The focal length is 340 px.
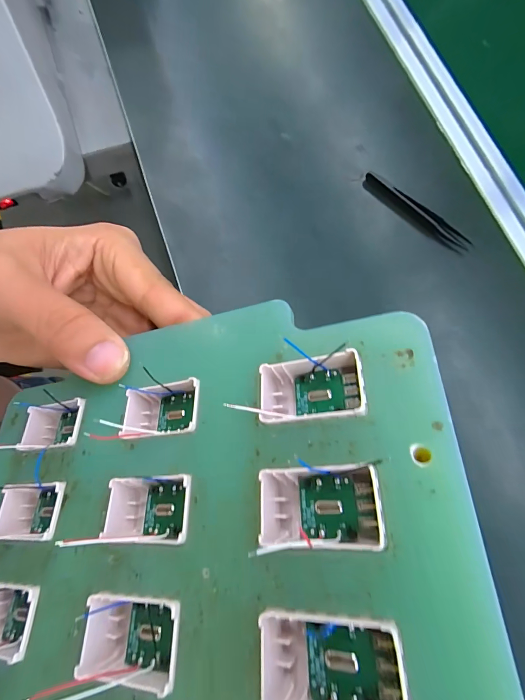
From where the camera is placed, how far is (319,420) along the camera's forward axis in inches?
3.77

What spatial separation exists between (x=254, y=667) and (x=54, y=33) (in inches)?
28.58

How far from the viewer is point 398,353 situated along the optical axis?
94mm

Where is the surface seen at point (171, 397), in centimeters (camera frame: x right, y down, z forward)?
(-3.5, 1.8, 13.0)

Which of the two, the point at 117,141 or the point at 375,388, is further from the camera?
the point at 117,141

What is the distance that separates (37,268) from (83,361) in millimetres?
45

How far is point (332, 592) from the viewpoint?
3.08 inches

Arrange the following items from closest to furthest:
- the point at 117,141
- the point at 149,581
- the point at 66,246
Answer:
the point at 149,581 < the point at 66,246 < the point at 117,141

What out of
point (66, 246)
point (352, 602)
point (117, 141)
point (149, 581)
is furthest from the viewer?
point (117, 141)

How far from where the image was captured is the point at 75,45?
1.562ft

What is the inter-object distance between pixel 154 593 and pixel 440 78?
0.492m

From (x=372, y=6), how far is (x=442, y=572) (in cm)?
53.4

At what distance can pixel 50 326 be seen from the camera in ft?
0.411

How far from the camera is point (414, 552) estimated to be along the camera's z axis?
0.075 meters

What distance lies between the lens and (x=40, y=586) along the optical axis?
0.362ft

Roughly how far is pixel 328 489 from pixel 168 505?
5.5 cm

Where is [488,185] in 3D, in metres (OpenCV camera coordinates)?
(0.227, -0.164, 0.340)

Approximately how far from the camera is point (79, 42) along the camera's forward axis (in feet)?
1.569

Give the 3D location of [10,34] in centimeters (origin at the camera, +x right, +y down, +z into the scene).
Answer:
(-22.8, -28.5, 30.7)

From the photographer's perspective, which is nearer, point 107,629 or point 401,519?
point 401,519

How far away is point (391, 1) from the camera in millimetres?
382
